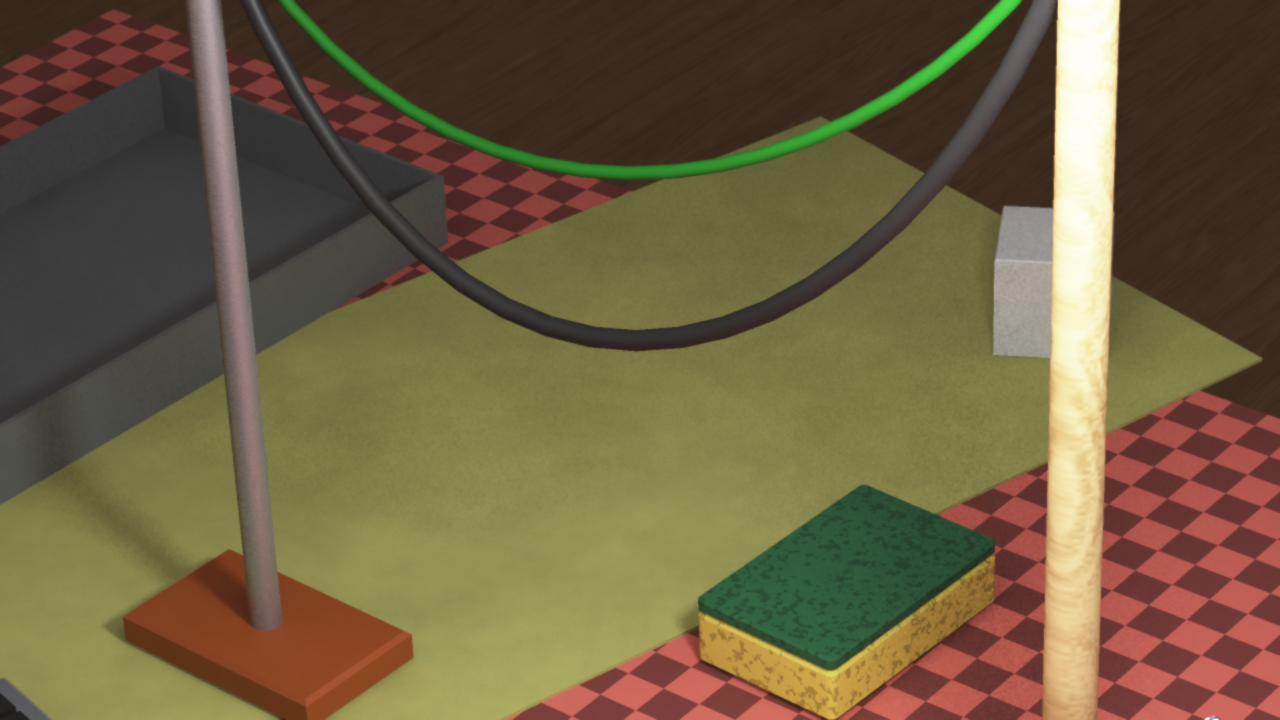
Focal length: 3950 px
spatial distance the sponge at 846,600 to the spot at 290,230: 1.4 feet
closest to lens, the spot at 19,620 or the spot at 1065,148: the spot at 1065,148
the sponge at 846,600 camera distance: 4.9 feet
